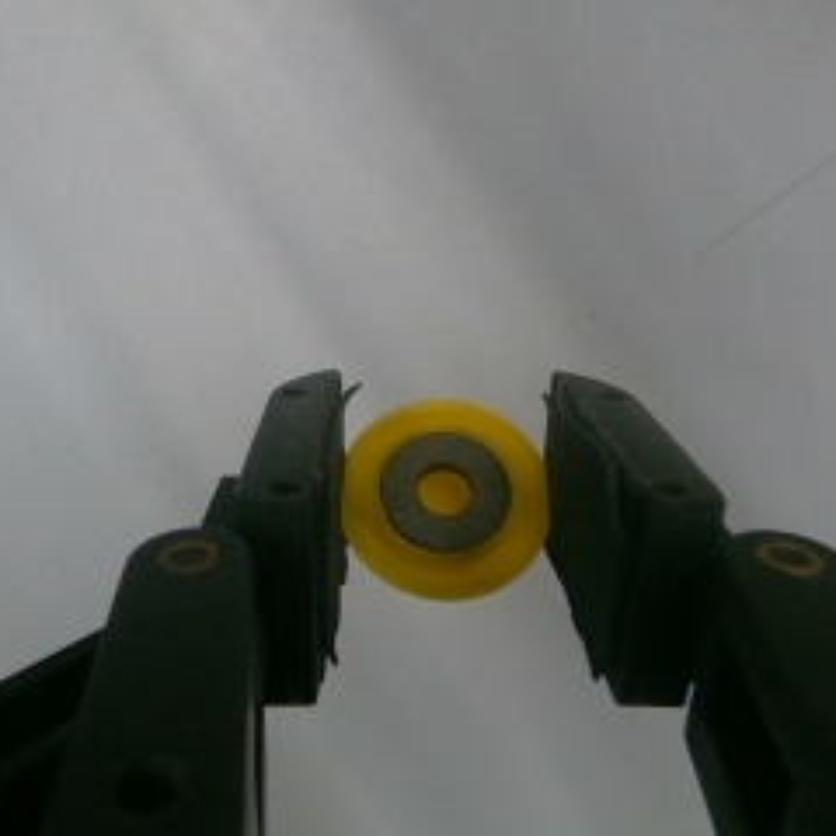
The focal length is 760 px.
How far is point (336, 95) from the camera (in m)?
0.19
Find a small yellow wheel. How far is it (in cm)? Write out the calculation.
Position in the image: (444, 513)
Opposite edges: (445, 402), (445, 597)
Span in the image = 597 - 402 = 195 px
Real span: about 2.4 cm
Depth = focal length * real span / span in the image = 760 * 2.4 / 195 = 9.4 cm
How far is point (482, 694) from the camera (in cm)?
17.7
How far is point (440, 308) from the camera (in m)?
0.18
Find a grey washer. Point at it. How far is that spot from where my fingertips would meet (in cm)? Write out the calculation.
Where the fingertips would meet: pixel (445, 461), depth: about 11.2 cm
Grey washer: pixel (440, 451), depth: about 9.3 cm
Forward = object depth - fingertip depth = 9.3 - 11.2 = -1.9 cm
Right of the fingertips: about -0.2 cm
Down from the fingertips: about -0.2 cm
Straight-line distance = sqrt(forward^2 + right^2 + down^2) = sqrt((-1.9)^2 + (-0.2)^2 + (-0.2)^2) = 1.9 cm
